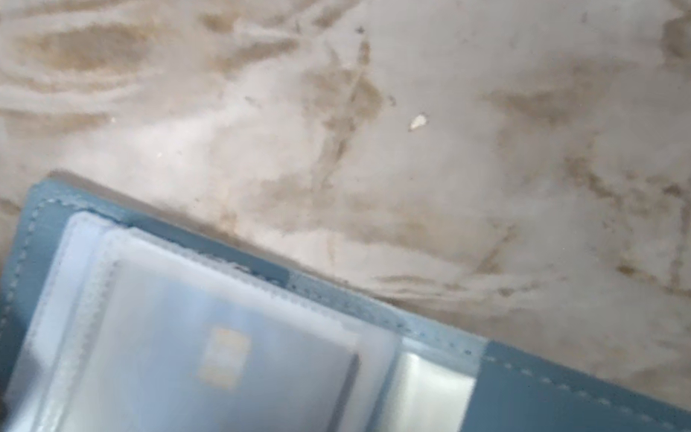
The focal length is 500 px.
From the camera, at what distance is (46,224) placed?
0.308 feet

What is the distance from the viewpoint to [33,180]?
97 mm

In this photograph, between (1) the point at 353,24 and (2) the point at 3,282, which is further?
(1) the point at 353,24

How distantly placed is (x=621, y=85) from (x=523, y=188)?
3.0 cm

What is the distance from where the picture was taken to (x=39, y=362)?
0.091m

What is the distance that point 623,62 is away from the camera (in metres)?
0.131

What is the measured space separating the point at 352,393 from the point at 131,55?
0.082m

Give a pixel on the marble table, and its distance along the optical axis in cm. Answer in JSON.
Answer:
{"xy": [298, 24], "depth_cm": 11.4}

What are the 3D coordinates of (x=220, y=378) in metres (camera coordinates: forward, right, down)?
(0.099, -0.026, 0.032)

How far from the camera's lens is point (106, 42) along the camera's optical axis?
0.340 ft

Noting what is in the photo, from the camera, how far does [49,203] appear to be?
0.094 metres

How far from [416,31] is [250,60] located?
0.037 m

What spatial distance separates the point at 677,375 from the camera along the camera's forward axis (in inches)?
5.10

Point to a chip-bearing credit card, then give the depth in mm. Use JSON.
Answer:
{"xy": [221, 417], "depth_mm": 98}

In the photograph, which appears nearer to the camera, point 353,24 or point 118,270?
point 118,270

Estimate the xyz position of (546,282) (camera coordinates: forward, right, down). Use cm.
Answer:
(12.4, 4.3, 1.5)

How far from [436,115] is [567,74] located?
0.030m

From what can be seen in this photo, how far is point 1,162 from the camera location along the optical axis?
96 millimetres
